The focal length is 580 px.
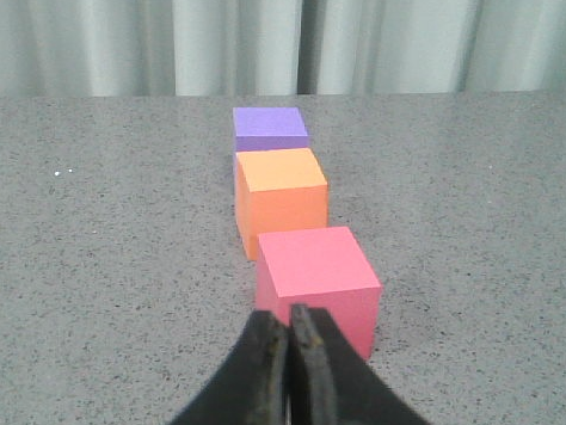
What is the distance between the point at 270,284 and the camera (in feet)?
1.093

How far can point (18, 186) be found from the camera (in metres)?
0.507

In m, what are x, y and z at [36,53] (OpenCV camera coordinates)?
(-0.284, -0.184, 0.682)

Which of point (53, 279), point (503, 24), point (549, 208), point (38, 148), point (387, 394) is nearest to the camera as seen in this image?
point (387, 394)

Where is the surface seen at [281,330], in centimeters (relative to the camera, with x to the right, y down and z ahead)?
(0.0, 2.2, 11.1)

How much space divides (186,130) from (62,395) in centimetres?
34.5

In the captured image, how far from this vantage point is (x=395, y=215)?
50.1cm

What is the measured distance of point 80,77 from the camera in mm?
688

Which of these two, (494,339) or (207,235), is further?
(207,235)

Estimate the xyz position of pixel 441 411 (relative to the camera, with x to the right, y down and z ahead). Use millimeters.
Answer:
(89, 112, 332)

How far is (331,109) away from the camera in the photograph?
687mm

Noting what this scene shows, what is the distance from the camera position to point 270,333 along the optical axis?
0.348ft

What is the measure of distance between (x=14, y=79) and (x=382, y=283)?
19.69 inches

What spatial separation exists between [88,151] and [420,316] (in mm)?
353

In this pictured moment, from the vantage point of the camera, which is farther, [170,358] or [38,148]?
[38,148]

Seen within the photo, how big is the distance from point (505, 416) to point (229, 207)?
0.875 feet

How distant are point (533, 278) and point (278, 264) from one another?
21.4 centimetres

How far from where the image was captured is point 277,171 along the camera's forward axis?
42.9 cm

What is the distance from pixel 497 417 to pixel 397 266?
0.451 feet

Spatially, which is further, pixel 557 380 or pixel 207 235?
pixel 207 235

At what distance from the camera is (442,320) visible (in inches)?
15.54

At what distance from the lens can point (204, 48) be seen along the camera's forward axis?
682 mm

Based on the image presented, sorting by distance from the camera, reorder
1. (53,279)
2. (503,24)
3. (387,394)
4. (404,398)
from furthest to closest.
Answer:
(503,24), (53,279), (404,398), (387,394)
